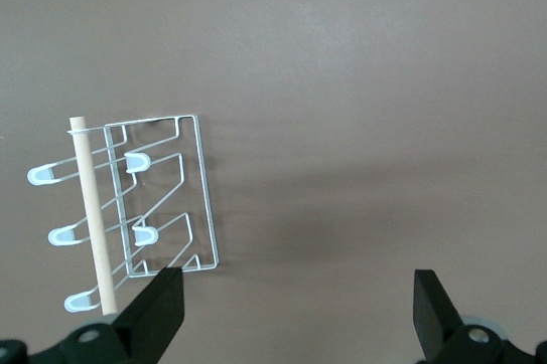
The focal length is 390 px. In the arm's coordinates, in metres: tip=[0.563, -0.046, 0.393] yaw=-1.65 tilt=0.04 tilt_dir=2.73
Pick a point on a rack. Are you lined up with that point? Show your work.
Rack: at (141, 161)
Going straight down, the gripper lands at: (321, 138)
Error right in the picture ≈ -0.181 m
Error up in the picture ≈ 0.003 m
Picture right, in the arm's axes = (cos(yaw), sin(yaw)) = (cos(-1.65), sin(-1.65)) = (-0.079, -0.997)
Picture up, in the arm's axes = (-sin(yaw), cos(yaw)) = (0.997, -0.079)
Move = error right × picture right + error up × picture up = -0.181 × (-0.079, -0.997) + 0.003 × (0.997, -0.079) = (0.017, 0.180) m
Goal = tip + move = (0.563, -0.046) + (0.017, 0.180) = (0.580, 0.134) m
Length of the move = √(0.017² + 0.180²) = 0.181 m
Lined up (within 0.02 m)? 0.181 ≥ 0.02, so no
